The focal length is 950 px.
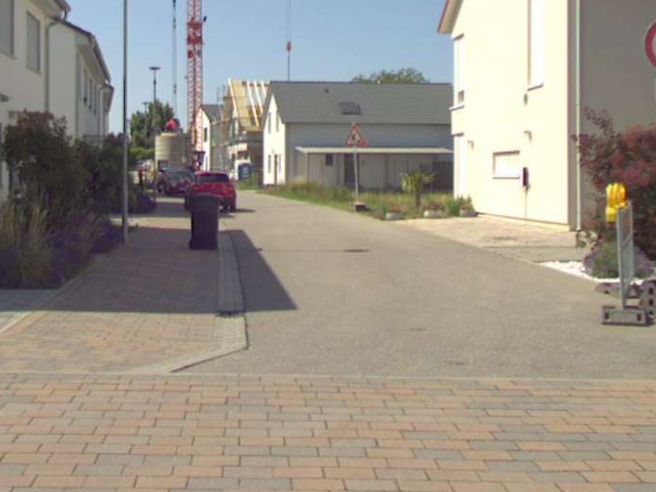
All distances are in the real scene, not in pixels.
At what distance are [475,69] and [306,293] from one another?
17.4 m

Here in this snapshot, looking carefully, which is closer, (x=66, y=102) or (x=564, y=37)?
(x=564, y=37)

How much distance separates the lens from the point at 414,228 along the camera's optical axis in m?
25.0

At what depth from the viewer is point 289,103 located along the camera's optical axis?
67474 millimetres

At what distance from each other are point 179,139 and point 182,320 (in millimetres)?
66429

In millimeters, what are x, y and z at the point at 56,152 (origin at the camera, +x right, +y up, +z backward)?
(-5158, 1709, -17552)

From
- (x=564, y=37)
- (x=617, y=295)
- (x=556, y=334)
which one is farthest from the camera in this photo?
(x=564, y=37)

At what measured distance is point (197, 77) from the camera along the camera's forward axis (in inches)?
3063

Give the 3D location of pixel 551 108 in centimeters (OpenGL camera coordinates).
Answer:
(489, 301, -2210)

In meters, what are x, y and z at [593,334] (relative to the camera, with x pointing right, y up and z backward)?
(2.32, -0.75, -9.08)

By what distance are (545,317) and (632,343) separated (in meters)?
1.40

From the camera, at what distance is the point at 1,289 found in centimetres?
1157

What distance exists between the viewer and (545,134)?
22.5 m

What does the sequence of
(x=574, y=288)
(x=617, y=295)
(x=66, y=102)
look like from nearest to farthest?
(x=617, y=295)
(x=574, y=288)
(x=66, y=102)

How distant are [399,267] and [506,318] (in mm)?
5623

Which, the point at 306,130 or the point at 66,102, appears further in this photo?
the point at 306,130

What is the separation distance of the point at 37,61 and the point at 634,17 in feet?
46.5

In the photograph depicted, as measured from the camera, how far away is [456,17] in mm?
29626

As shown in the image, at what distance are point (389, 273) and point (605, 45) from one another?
31.0 ft

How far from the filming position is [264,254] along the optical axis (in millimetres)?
17997

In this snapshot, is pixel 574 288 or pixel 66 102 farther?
pixel 66 102

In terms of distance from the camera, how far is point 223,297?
1203 cm

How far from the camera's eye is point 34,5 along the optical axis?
74.1ft
